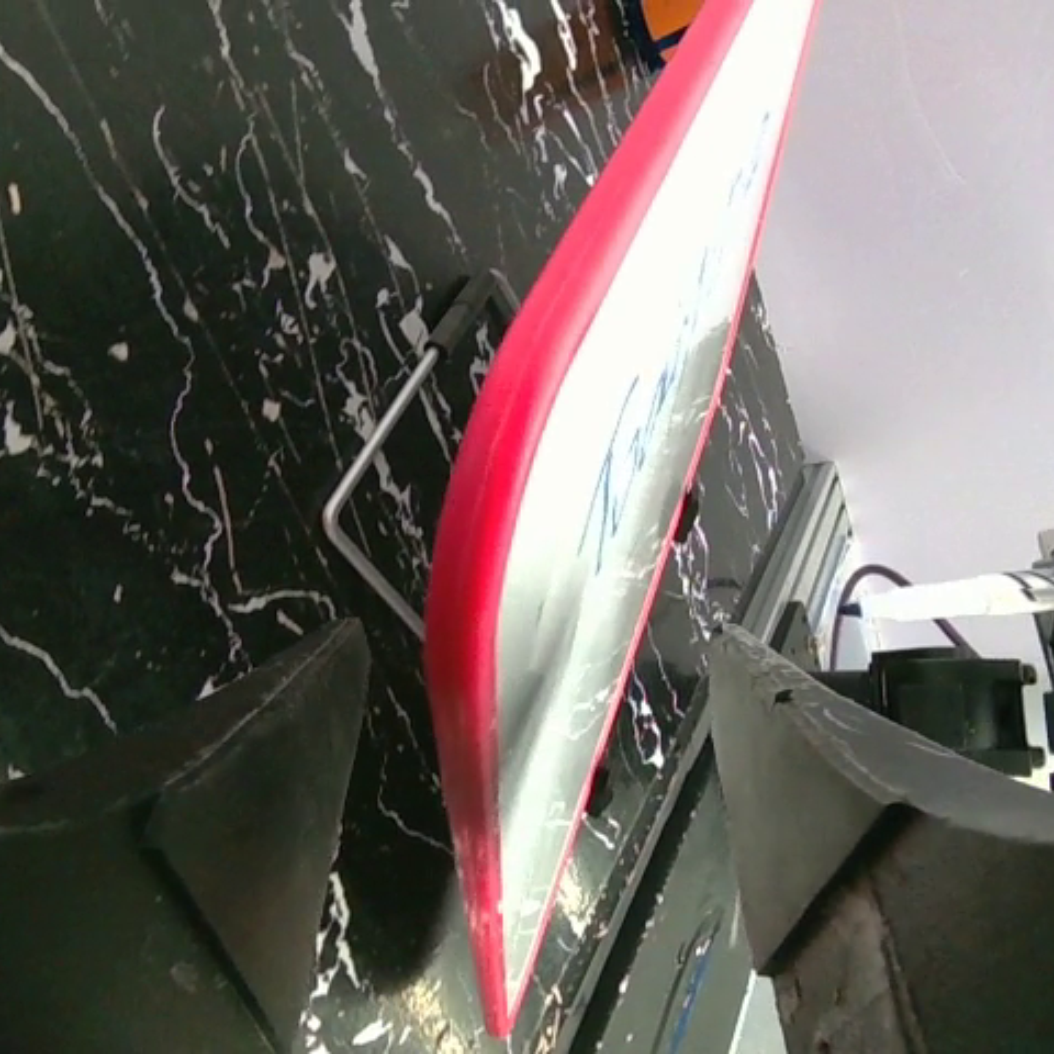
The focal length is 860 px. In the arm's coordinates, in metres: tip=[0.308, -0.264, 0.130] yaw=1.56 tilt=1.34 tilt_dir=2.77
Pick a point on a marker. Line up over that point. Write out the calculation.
Marker: at (1033, 591)
Spot straight below the gripper: (529, 645)
Error right in the image ≈ 0.104 m
Error up in the image ≈ 0.021 m
Image right, in the arm's axes = (cos(yaw), sin(yaw)) = (cos(1.56), sin(1.56)) = (0.011, 1.000)
Image up, in the arm's axes = (-sin(yaw), cos(yaw)) = (-1.000, 0.011)
Move = error right × image right + error up × image up = 0.104 × (0.011, 1.000) + 0.021 × (-1.000, 0.011) = (-0.020, 0.104) m
Target = tip + move = (0.308, -0.264) + (-0.020, 0.104) = (0.288, -0.160) m
Distance to move = √((-0.020)² + 0.104²) = 0.106 m
Lined up before the move (within 0.02 m)? 0.106 ≥ 0.02, so no
